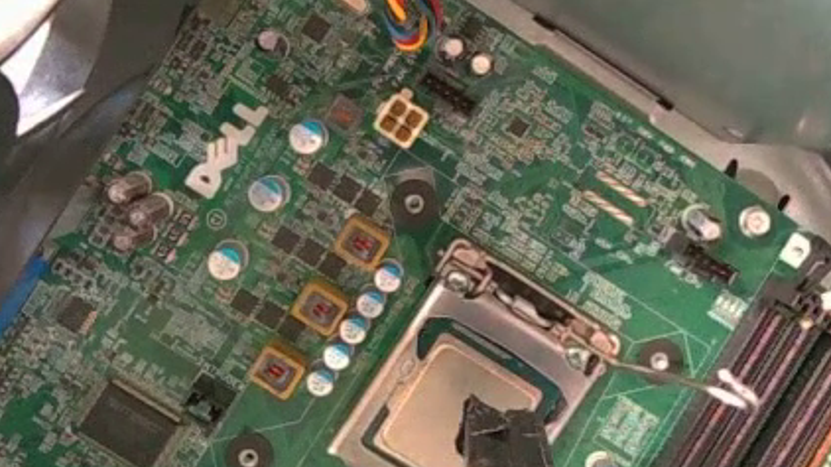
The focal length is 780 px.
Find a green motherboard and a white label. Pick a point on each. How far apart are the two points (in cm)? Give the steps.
Green motherboard: pixel (229, 294), depth ≈ 19.4 cm
White label: pixel (225, 150), depth ≈ 19.4 cm
Difference in the image plane ≈ 3.6 cm
Depth difference = 19.4 - 19.4 = 0.0 cm
Distance = √(difference in the image plane² + depth difference²) = √(3.6² + 0.0²) = 3.6 cm
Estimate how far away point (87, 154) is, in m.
0.142
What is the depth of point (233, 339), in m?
0.194
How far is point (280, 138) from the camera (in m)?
0.195
